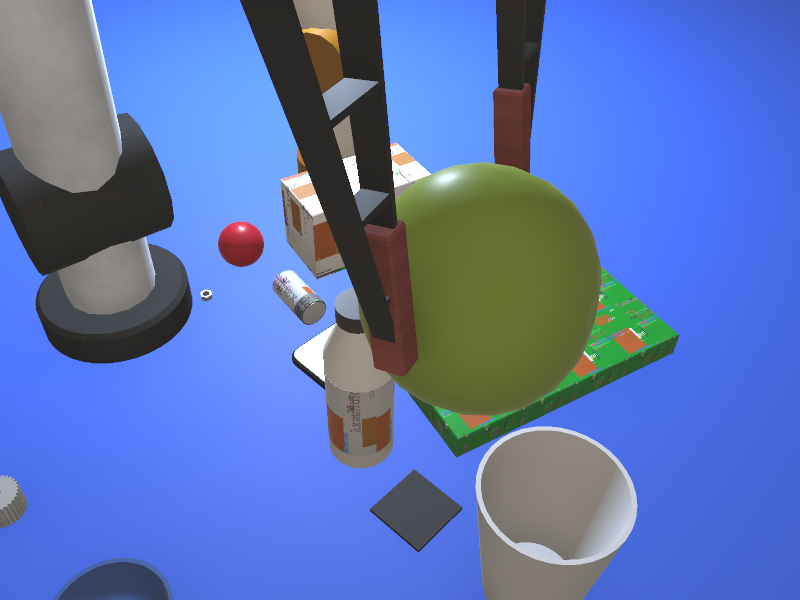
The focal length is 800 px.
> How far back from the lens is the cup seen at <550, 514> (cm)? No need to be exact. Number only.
53
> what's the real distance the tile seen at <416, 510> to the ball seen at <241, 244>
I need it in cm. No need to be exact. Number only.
30
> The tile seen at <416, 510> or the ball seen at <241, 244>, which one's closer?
tile
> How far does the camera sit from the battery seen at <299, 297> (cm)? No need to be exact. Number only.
70
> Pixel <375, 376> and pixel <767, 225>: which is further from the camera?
pixel <767, 225>
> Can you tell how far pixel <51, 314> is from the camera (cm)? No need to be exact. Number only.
66
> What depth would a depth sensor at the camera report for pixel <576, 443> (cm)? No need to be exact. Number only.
49
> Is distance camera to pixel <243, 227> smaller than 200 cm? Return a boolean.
true
